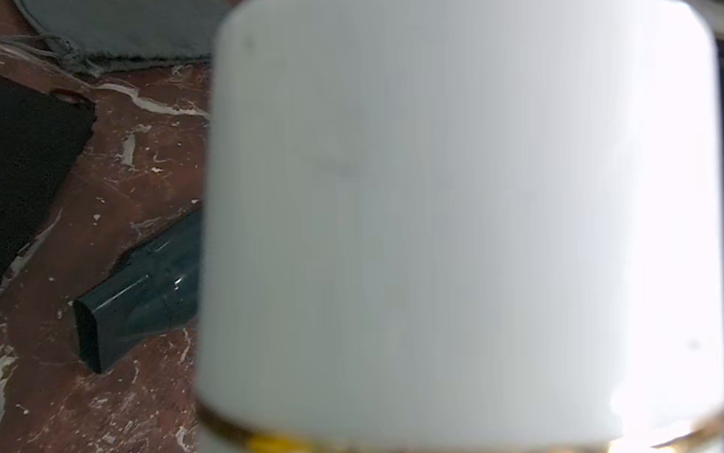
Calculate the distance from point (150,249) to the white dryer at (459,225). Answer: 14.5 inches
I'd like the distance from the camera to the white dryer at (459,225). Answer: 1.8 inches
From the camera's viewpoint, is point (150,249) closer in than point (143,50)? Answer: yes
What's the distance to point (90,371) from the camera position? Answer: 15.1 inches
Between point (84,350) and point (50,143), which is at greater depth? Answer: point (50,143)
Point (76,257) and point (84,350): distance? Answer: 2.9 inches
